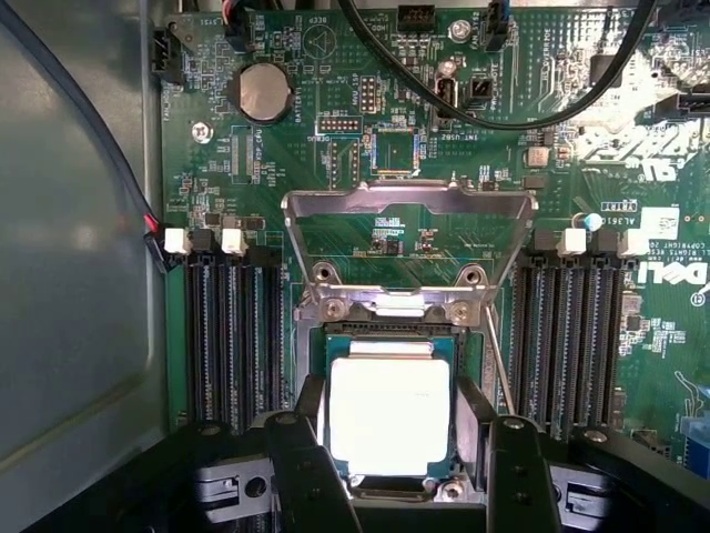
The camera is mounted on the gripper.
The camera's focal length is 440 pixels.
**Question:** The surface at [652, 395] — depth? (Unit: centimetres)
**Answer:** 16.5

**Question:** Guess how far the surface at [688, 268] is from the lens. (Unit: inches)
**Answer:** 6.3

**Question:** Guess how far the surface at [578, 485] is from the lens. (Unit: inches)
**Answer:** 3.7

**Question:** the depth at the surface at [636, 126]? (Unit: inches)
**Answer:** 6.2

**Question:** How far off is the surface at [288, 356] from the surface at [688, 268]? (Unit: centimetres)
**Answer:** 15.4

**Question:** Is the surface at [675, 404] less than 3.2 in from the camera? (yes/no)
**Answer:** no

